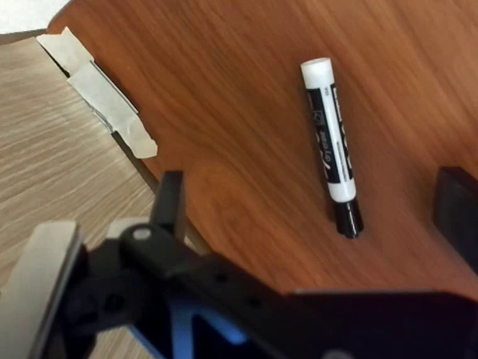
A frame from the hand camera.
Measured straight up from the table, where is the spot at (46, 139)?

5.6 cm

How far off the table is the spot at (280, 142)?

0.0 cm

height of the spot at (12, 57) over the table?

3.1 cm

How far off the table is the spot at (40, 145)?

6.4 cm

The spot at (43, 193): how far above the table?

9.0 cm

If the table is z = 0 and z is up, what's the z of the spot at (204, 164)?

0.0 cm

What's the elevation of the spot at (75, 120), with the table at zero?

1.9 cm

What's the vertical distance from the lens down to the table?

30.6 cm

